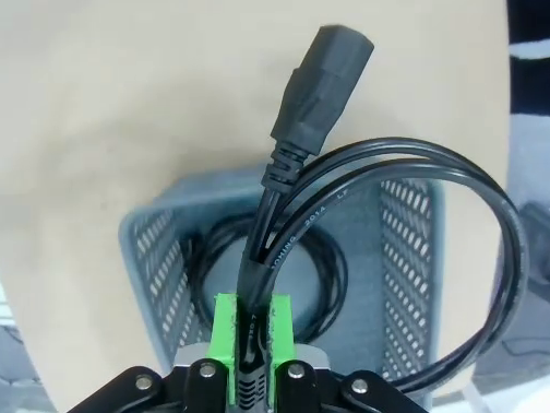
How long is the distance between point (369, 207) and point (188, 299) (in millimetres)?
204

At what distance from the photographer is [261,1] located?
32.3 centimetres

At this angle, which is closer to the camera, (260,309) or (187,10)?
(260,309)

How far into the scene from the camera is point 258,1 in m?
0.32

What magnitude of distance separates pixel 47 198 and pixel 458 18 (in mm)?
453

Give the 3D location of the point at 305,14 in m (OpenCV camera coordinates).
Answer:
(0.025, -0.172, 0.328)

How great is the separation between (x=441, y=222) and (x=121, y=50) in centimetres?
31.2

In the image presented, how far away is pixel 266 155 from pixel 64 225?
0.22 meters

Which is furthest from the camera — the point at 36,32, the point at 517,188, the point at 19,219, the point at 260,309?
the point at 517,188

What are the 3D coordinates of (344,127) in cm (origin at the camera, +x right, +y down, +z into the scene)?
(6.5, -7.6, 36.8)

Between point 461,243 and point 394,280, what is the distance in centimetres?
10.7

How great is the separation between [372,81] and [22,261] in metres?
0.41

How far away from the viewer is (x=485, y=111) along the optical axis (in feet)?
1.20

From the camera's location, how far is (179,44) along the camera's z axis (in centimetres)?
33.3

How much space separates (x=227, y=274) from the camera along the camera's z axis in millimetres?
402

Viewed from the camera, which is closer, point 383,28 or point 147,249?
point 147,249

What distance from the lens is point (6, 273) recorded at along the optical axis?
0.38 metres

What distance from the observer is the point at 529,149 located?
1.26m

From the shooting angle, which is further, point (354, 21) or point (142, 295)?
point (354, 21)

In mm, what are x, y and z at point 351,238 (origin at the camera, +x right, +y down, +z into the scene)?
(79, 33, 399)

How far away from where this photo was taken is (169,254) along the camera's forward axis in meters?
0.35

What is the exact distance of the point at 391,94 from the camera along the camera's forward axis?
0.36 metres

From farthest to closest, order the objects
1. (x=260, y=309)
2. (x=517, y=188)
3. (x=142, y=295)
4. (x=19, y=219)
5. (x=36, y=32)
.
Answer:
(x=517, y=188), (x=19, y=219), (x=36, y=32), (x=142, y=295), (x=260, y=309)
